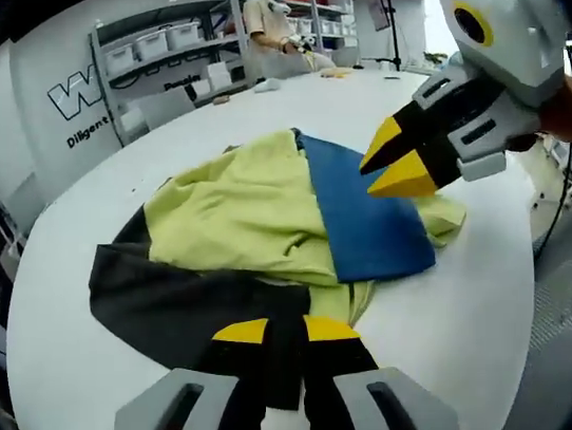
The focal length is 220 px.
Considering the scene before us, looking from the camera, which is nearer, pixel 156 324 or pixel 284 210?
pixel 156 324

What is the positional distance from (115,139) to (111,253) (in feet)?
8.037

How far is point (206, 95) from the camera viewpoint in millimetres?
1934

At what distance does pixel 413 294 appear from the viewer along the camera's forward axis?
5.61 inches

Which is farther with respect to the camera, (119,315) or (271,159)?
(271,159)

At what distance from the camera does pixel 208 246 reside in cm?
18.8

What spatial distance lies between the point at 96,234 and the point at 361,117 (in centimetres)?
58.3

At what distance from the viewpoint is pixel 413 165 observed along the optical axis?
11.9cm

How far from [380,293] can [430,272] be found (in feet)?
0.161

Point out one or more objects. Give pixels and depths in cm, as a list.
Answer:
- garment (262, 228): 21.6 cm

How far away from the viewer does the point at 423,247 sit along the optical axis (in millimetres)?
155

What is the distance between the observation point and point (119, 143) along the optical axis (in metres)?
1.838

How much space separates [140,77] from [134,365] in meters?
2.739

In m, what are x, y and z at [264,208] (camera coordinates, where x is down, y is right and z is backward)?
(-0.007, -0.023, -0.235)

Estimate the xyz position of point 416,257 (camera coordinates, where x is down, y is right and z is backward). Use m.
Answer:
(0.033, 0.102, -0.152)

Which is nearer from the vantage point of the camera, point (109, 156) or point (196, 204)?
point (196, 204)

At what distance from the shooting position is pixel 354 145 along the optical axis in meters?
0.342

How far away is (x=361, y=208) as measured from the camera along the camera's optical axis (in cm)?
19.7
